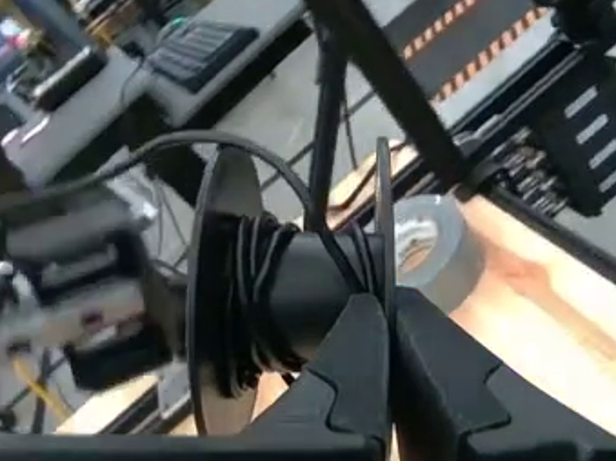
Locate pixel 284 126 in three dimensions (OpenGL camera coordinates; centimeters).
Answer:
(-12.0, 54.2, -305.3)

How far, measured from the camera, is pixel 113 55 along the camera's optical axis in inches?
50.65

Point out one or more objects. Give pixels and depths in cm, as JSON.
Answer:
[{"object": "small coil", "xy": [246, 314], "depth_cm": 12.7}, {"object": "tape roll", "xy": [438, 245], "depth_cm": 56.5}]

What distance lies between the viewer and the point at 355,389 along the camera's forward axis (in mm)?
67

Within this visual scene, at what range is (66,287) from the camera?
171 mm

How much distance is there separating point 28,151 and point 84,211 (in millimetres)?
1065

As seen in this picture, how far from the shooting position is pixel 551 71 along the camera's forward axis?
0.679m

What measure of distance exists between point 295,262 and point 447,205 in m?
0.482

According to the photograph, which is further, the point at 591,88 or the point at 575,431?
the point at 591,88

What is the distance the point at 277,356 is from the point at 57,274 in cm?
7.6

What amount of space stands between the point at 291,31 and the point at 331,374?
3.230 ft

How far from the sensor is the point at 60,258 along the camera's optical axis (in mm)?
167

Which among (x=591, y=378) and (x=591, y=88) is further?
(x=591, y=88)

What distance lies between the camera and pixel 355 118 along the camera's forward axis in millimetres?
2642

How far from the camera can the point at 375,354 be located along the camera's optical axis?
7.6 cm

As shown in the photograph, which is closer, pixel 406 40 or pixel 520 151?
pixel 520 151

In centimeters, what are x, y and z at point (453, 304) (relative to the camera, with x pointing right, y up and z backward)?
(13.9, -7.0, -56.0)

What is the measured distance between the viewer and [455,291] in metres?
0.556
